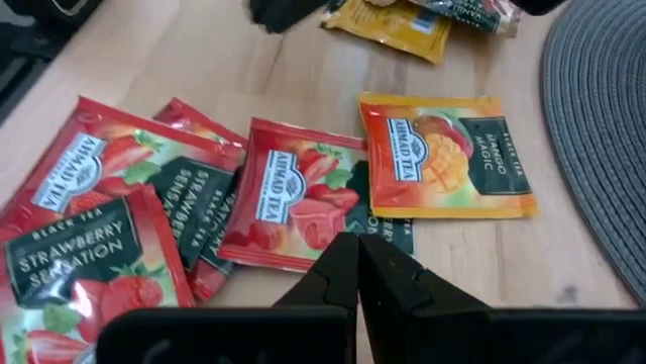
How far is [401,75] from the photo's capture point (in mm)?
181

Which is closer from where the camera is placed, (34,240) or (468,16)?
(34,240)

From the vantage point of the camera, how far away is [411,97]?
17.1 centimetres

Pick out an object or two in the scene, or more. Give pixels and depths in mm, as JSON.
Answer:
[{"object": "grey mat", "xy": [606, 121], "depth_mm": 172}, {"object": "orange sachet", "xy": [443, 157], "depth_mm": 154}]

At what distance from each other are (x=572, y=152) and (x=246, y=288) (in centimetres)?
16.9

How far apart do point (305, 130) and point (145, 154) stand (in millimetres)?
69

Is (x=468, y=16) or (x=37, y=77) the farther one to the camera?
(x=468, y=16)

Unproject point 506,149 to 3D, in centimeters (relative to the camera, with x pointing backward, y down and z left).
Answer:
(-16.1, -1.7, -9.1)

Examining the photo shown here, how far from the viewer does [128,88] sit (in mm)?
165

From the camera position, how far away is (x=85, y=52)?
17.5 cm

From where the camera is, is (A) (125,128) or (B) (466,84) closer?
(A) (125,128)

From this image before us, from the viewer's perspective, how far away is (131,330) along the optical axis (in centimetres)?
3.5

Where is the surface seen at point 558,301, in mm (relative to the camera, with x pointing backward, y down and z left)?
(-130, 48, -95)

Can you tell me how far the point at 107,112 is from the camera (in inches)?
5.59

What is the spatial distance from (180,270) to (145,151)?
0.175 feet

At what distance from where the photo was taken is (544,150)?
163mm

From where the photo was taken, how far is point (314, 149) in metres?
0.15
